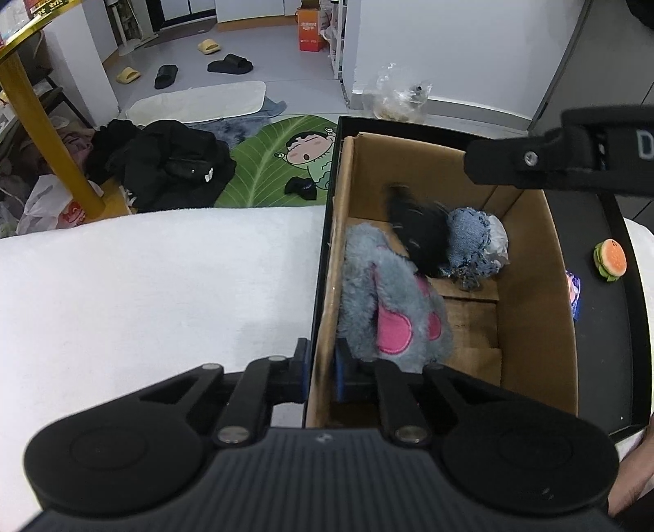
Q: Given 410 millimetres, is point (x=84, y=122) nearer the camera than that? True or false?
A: False
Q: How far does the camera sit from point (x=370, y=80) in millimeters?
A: 929 millimetres
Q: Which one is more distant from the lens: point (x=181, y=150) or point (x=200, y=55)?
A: Point (x=200, y=55)
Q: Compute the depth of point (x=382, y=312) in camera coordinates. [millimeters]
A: 155 millimetres
